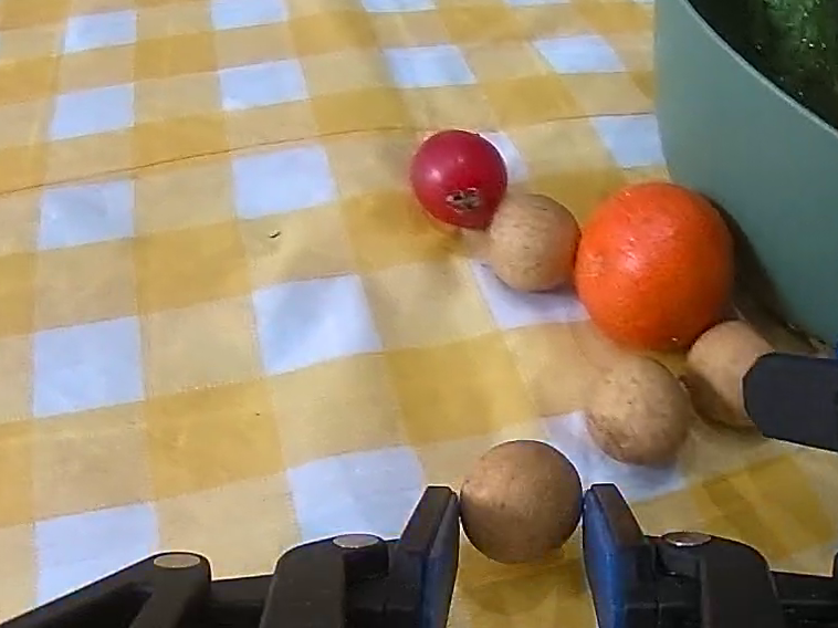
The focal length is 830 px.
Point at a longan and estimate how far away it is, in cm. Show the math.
Pixel: (520, 500)
Edges: (520, 440), (520, 564)
Span in pixels = 564 - 440 = 124 px
Real span ≈ 2.4 cm
Distance = focal length · real span / span in pixels = 830 · 2.4 / 124 = 16.1 cm
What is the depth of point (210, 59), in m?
0.28
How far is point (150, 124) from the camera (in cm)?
25.6
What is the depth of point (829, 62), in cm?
24.7
